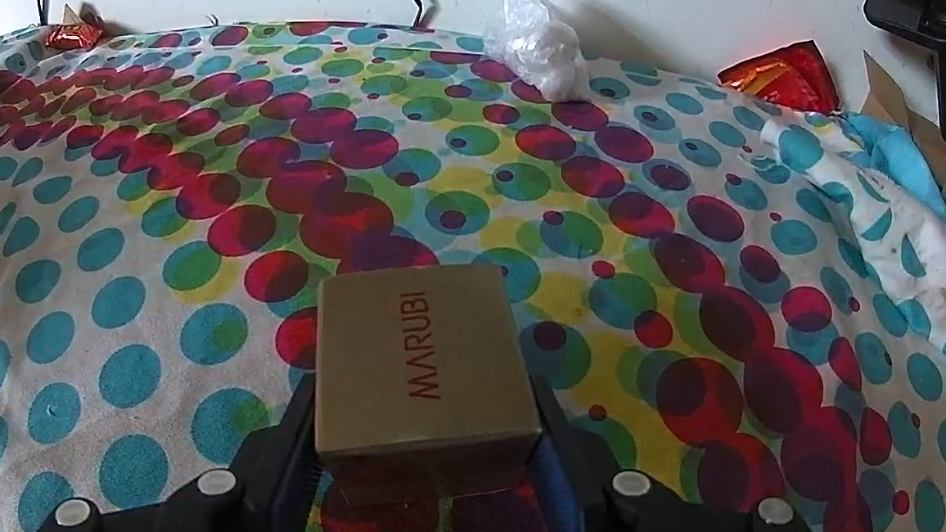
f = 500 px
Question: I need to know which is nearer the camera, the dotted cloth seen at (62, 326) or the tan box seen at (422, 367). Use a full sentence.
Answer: Looking at the dotted cloth seen at (62, 326) and the tan box seen at (422, 367), the camera sits closer to the tan box.

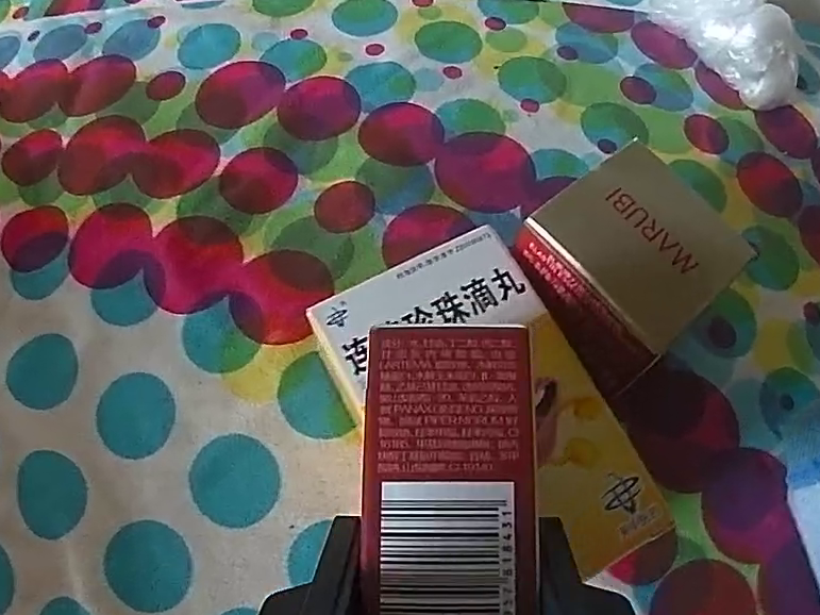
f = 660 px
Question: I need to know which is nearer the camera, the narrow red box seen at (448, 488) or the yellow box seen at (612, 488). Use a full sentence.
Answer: Looking at the narrow red box seen at (448, 488) and the yellow box seen at (612, 488), the camera sits closer to the narrow red box.

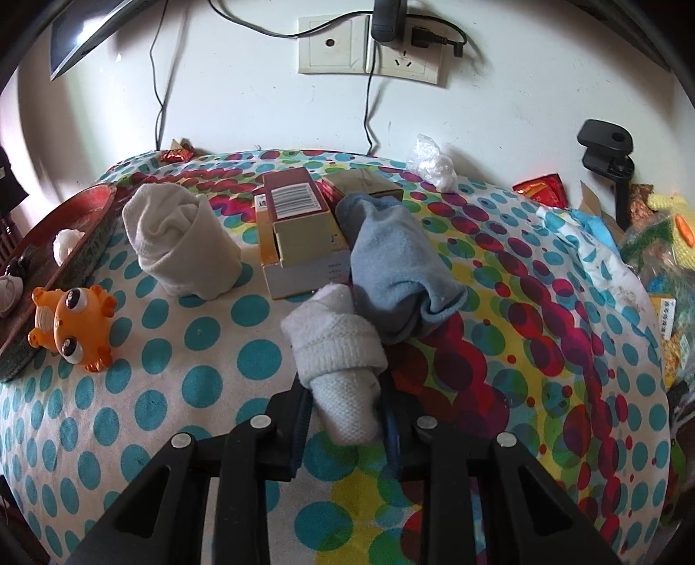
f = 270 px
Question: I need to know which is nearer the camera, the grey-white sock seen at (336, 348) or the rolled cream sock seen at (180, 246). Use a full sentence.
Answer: Looking at the grey-white sock seen at (336, 348) and the rolled cream sock seen at (180, 246), the camera sits closer to the grey-white sock.

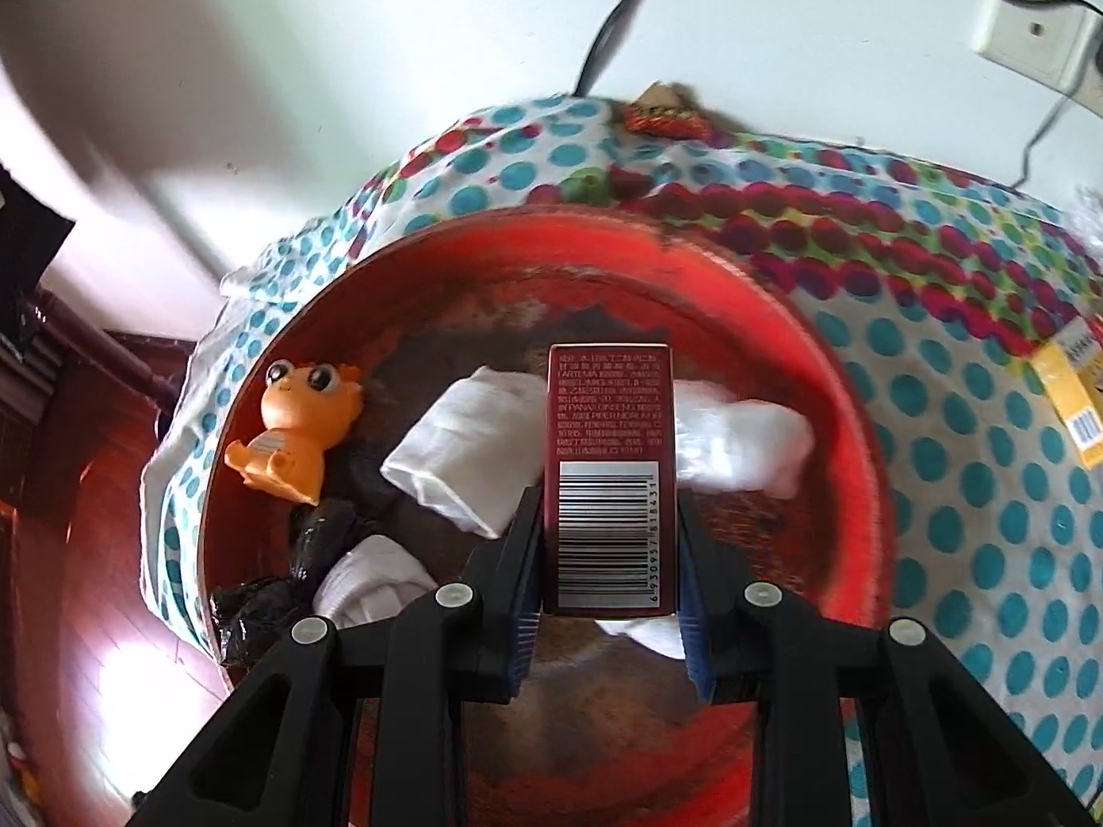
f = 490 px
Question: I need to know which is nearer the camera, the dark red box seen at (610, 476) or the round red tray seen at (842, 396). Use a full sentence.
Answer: Looking at the dark red box seen at (610, 476) and the round red tray seen at (842, 396), the camera sits closer to the dark red box.

